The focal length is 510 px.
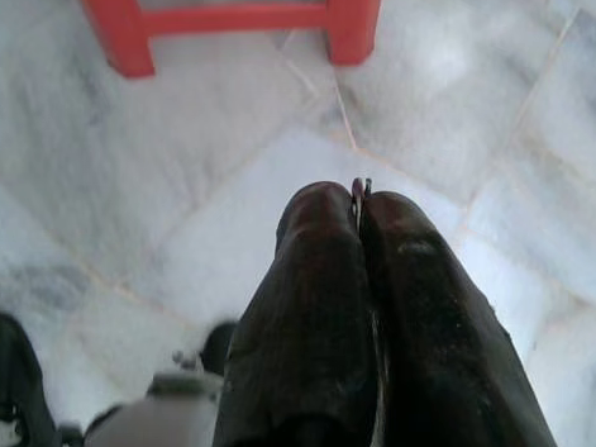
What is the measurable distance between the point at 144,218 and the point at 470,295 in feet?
2.04

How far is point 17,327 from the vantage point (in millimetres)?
597

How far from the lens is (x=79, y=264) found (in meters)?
0.64

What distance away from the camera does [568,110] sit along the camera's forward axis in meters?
0.69

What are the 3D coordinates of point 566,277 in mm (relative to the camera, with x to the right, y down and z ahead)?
(359, 73, 670)

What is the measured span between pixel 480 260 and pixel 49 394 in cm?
55.7

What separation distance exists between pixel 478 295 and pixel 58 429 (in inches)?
24.27

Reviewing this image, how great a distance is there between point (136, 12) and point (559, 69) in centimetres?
55.5

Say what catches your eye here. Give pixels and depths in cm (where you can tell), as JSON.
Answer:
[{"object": "pale marble floor", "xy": [552, 160], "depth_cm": 67.9}, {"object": "red stool", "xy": [237, 17]}]

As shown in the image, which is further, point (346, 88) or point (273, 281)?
point (346, 88)

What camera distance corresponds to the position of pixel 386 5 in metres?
0.68

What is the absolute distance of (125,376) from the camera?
634 millimetres

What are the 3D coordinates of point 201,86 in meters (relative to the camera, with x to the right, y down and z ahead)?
(-0.124, -0.176, 0.662)

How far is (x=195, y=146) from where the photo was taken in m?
0.66

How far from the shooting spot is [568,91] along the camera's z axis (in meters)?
0.69

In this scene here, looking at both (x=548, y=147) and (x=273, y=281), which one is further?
(x=548, y=147)

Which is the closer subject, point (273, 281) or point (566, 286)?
point (273, 281)

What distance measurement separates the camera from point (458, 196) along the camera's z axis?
2.195ft
